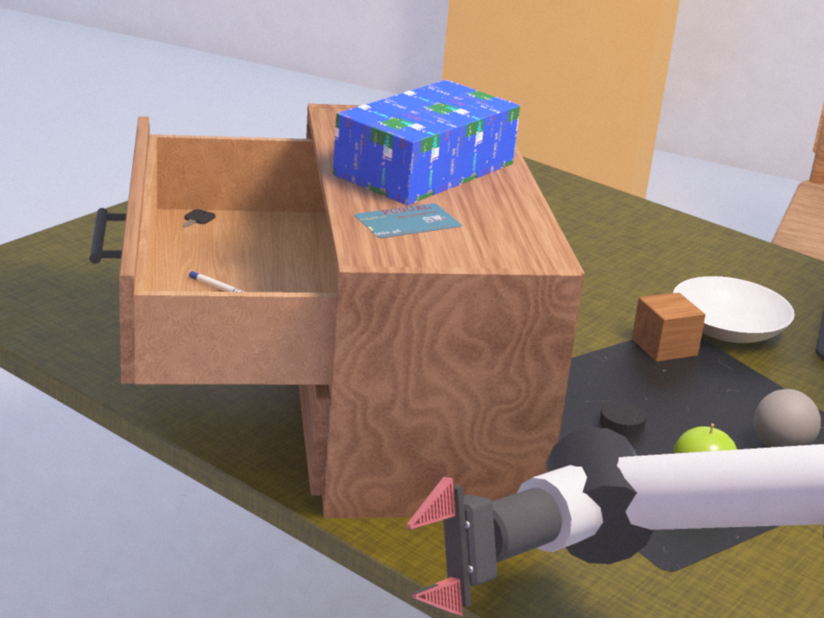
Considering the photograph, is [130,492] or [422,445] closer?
[422,445]

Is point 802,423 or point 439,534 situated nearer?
point 439,534

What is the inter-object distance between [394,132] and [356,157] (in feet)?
0.177

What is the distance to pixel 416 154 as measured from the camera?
50.39 inches

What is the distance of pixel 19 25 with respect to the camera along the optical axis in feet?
15.156

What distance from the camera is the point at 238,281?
54.86 inches

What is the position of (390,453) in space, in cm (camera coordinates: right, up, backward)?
(-1.9, -13.1, -125.7)

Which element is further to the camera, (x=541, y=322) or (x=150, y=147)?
(x=150, y=147)

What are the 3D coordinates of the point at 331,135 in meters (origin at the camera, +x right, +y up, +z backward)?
(-0.084, 0.181, -1.446)

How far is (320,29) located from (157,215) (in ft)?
9.571

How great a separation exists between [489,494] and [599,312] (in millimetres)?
462

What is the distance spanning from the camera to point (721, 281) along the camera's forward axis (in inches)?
68.06

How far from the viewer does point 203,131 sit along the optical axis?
3.895 meters

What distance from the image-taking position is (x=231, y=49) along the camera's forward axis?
4.487 metres

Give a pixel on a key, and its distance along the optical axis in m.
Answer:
[198,217], 1.513 m

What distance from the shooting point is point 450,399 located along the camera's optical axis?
1.237 meters

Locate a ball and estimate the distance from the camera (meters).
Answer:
[787,419], 1.403 meters

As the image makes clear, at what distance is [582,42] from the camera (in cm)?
341.0

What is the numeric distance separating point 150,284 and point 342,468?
0.267 metres
